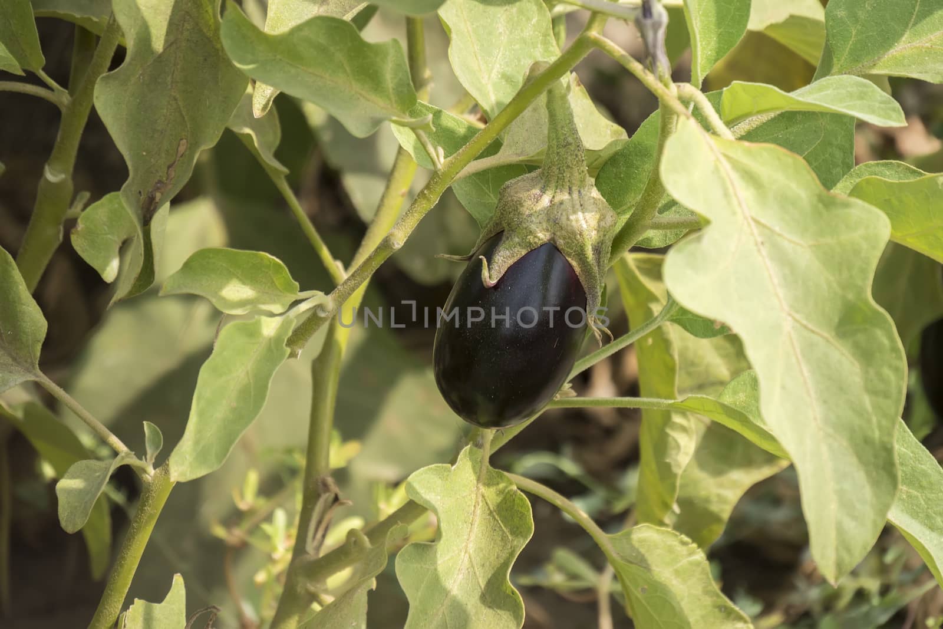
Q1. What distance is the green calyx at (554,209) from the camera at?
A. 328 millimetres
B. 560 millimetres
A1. B.

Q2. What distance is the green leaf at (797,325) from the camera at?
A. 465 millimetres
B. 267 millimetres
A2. A.

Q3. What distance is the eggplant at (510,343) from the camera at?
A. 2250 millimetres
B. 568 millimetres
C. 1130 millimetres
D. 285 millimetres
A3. B.

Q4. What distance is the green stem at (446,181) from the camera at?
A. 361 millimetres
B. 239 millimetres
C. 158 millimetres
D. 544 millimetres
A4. D.

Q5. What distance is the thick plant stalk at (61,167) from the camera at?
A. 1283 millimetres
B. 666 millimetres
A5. B.

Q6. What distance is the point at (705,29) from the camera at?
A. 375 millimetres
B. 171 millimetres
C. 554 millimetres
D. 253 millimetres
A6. C.

